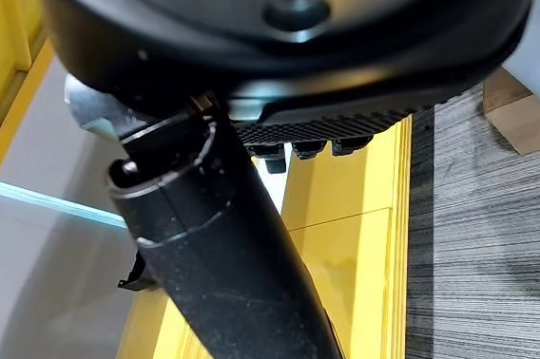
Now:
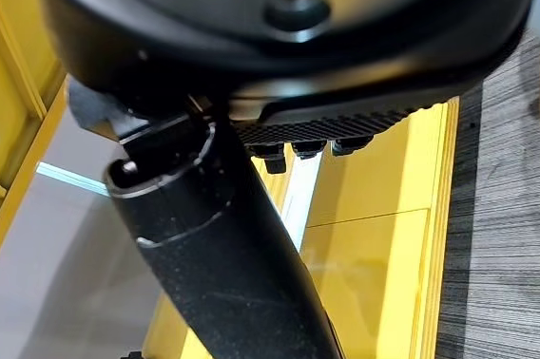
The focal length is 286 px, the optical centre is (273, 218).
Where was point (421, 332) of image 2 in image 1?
[390, 327]
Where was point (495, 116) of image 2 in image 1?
[447, 118]
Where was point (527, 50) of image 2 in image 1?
hidden
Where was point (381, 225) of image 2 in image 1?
[349, 226]
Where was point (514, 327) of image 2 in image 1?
[477, 315]
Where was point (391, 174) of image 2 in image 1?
[355, 176]
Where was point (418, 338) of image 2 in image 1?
[388, 333]
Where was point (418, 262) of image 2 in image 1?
[384, 259]
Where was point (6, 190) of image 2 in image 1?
out of view
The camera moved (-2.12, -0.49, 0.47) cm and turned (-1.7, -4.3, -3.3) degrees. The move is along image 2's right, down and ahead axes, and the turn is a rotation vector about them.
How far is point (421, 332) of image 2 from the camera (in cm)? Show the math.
In image 1: (390, 327)
Lens distortion: small
Corrected for the turn = (390, 327) rotated by (1.7, 4.3, 3.3) degrees = (408, 328)
Parallax in x = 408 − 421 = -13 px
Pixels from centre = 408 − 273 = 135 px
Depth = (focal length × move right − pixels from centre × move ahead) / parallax = (286 × (-2.12) − 135 × 0.47) / (-13) = (-606.32 − 63.45) / (-13) = -669.77 / (-13) = 51.5 cm
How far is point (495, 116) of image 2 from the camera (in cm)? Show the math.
In image 1: (447, 118)
Lens distortion: small
Corrected for the turn = (447, 118) rotated by (1.7, 4.3, 3.3) degrees = (486, 114)
Parallax in x = 486 − 495 = -9 px, too small to triangulate
Depth by eye ≈ 71.9 cm
